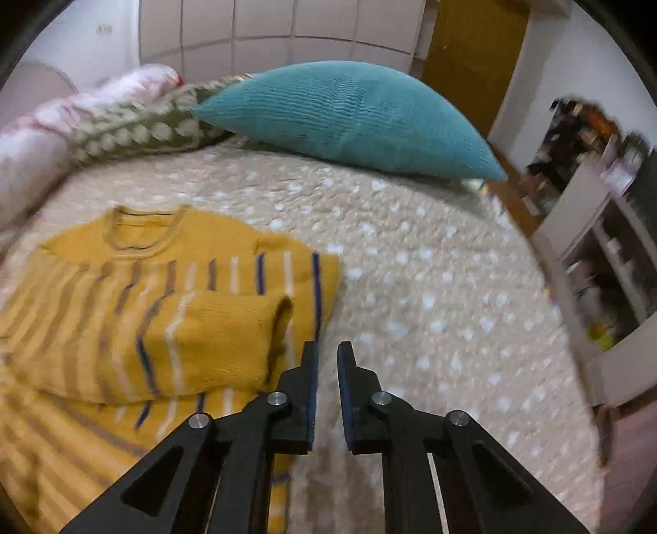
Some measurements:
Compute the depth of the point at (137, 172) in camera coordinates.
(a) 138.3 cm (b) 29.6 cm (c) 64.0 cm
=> (b)
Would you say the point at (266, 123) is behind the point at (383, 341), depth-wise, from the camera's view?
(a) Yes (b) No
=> (a)
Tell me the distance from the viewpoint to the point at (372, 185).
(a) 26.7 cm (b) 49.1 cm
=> (a)
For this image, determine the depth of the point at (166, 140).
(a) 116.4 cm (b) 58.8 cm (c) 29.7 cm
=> (c)
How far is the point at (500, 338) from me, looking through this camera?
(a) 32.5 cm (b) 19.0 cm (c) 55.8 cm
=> (b)
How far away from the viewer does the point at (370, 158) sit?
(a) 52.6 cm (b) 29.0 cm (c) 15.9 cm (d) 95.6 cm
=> (b)
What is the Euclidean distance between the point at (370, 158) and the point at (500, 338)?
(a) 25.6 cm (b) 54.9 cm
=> (a)
